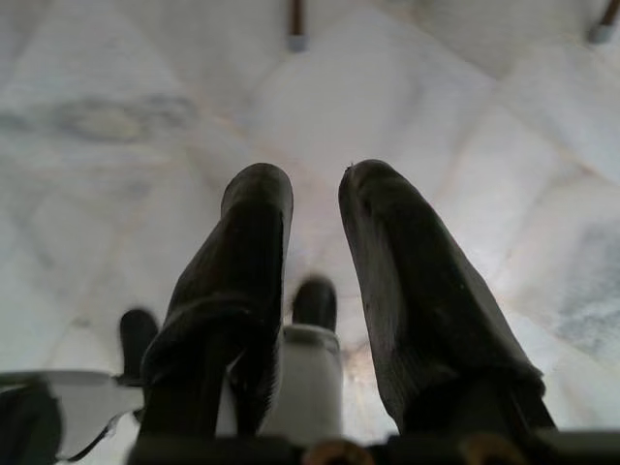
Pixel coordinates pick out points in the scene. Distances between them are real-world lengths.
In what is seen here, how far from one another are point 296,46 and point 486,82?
29.9 centimetres

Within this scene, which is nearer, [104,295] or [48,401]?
[48,401]

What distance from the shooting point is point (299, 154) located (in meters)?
0.619

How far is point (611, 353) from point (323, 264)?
467mm

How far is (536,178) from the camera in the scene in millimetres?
600

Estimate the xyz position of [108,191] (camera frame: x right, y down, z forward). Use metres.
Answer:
(-0.331, -0.060, 0.645)

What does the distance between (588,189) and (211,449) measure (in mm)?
706

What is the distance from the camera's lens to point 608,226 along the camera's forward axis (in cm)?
59.6

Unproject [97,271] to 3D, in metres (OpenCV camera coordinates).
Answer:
(-0.353, 0.074, 0.651)

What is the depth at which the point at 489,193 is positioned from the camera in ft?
1.986

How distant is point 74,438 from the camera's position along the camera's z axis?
0.399 metres

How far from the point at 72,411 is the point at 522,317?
0.614 metres

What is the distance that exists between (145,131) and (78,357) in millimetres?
399

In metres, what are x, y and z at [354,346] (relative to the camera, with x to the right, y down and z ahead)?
(0.073, 0.190, 0.625)

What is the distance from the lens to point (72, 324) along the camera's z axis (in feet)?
2.160

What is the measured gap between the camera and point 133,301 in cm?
64.8

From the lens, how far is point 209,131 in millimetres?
627

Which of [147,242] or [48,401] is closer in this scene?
[48,401]

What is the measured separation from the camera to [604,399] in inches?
23.70

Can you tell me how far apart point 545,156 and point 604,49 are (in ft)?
0.581

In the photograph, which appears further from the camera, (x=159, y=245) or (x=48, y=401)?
(x=159, y=245)
